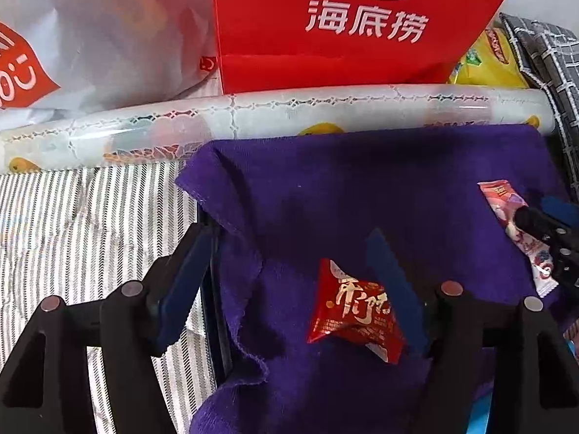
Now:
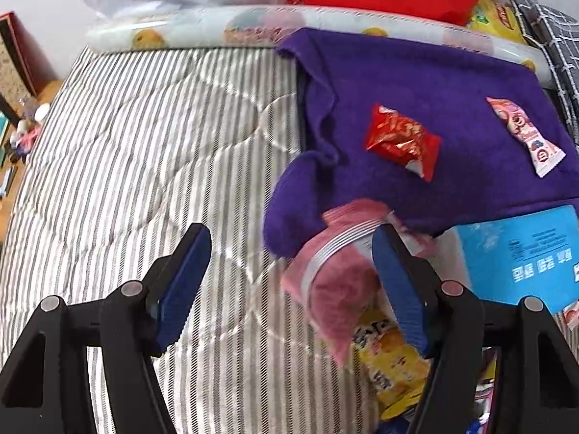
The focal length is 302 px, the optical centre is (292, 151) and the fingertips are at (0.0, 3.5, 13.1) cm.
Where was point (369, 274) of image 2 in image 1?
out of view
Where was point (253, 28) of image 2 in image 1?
[139, 149]
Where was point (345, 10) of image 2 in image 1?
[274, 97]
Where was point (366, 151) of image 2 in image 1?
[310, 343]
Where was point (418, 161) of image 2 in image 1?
[380, 344]
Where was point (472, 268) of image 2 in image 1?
out of view
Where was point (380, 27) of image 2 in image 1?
[329, 121]
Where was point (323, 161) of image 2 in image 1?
[249, 384]
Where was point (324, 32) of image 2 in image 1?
[242, 143]
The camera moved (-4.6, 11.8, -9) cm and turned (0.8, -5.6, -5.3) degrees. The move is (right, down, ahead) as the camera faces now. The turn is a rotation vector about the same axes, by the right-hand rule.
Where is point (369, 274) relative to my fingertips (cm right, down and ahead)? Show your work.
Match in image 1: out of view, so can't triangulate
Depth by eye ≈ 13.4 cm
Right of the camera ≈ 3.7 cm
Down from the camera ≈ 6.0 cm
From the fingertips = (right, down, depth) − fingertips = (3.7, 6.0, 13.4) − (0.0, 3.5, 13.1) = (3.7, 2.5, 0.3) cm
Would closing now pinch that exact spot? no
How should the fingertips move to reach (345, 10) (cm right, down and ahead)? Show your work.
Match in image 1: (274, 97)
Lens distortion: too large to triangulate
Depth by eye ≈ 29.4 cm
Right of the camera ≈ 5.6 cm
Down from the camera ≈ -15.1 cm
From the fingertips = (right, down, depth) − fingertips = (5.6, -15.1, 29.4) − (0.0, 3.5, 13.1) = (5.6, -18.6, 16.3) cm
Would closing now pinch that exact spot? no
